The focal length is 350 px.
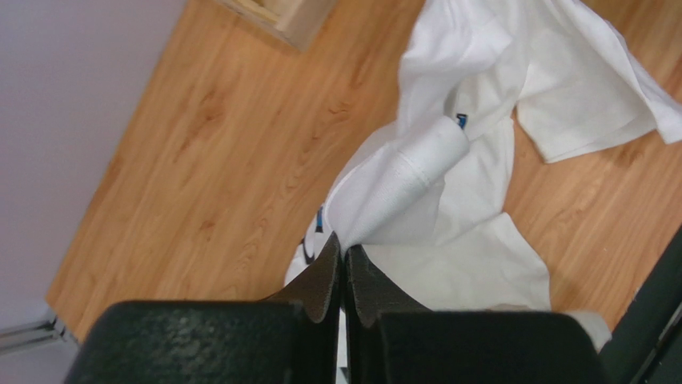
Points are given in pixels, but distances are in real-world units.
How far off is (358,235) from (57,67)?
550 mm

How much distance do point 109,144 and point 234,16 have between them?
29.6 centimetres

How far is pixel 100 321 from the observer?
3.3 centimetres

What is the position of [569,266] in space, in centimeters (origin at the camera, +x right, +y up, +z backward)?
(22.0, -7.0, -33.8)

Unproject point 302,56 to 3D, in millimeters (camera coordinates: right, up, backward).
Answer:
(-60, 188, -467)

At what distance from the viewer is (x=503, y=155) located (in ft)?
1.159

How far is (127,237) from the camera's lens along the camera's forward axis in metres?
0.547

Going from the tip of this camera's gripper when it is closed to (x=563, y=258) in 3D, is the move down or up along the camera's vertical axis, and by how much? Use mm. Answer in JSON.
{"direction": "down", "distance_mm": 44}

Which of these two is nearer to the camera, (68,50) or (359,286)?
(359,286)

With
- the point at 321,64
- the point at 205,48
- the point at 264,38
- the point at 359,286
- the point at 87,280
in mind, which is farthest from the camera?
the point at 87,280

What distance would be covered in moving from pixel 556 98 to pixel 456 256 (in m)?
0.189

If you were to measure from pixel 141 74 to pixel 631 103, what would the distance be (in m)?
0.652

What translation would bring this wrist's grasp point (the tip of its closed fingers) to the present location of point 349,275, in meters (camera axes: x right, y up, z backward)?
(0.002, -0.004, 0.055)

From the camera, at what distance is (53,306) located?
593 millimetres

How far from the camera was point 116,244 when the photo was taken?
55.5 centimetres

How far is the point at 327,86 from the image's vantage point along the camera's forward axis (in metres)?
0.450

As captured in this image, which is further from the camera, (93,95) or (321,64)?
(93,95)

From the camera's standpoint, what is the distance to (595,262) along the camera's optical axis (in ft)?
1.085

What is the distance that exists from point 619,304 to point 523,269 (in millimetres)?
87

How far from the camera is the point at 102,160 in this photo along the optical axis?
1.874ft

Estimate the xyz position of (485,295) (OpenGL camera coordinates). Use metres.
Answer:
(0.137, -0.099, -0.340)

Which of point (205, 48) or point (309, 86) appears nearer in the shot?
point (309, 86)

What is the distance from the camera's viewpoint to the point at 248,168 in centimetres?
47.9

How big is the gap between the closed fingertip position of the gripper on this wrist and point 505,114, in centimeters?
28.1

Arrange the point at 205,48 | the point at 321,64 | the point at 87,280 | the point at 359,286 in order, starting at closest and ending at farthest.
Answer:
1. the point at 359,286
2. the point at 321,64
3. the point at 205,48
4. the point at 87,280

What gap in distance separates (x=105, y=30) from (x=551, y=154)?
1.969ft

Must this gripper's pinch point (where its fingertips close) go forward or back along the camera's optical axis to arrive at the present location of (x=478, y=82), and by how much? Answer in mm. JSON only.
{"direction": "forward", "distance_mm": 182}
